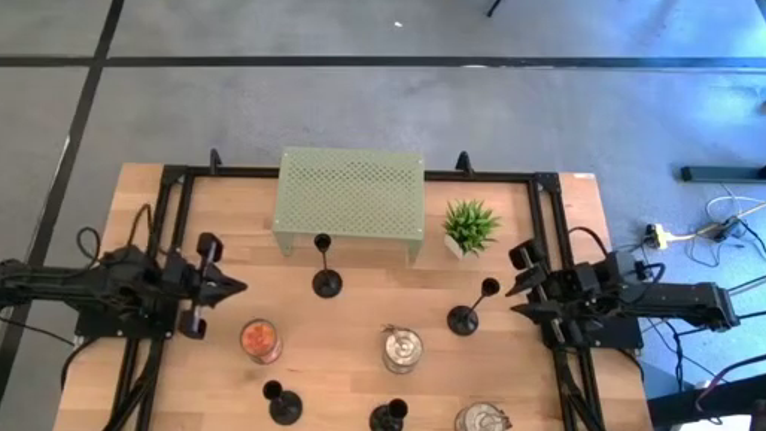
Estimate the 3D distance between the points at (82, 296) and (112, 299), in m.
0.108
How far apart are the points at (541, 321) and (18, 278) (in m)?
0.923
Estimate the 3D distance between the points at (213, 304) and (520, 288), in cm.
53.4
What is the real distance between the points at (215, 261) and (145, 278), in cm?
13.2
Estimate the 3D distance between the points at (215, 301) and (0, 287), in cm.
38.8
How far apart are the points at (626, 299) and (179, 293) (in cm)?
79.5
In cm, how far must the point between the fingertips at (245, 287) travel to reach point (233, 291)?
2.2
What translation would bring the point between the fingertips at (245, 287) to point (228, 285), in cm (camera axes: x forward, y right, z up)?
-0.5, -2.8, 0.3
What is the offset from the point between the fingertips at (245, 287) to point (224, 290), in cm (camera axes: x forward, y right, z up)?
-0.8, -3.5, -0.5
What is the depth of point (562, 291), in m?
0.792
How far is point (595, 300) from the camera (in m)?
0.749
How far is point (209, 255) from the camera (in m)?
0.874
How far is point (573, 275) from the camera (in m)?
0.767
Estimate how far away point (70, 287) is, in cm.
85.7
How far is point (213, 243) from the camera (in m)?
0.883
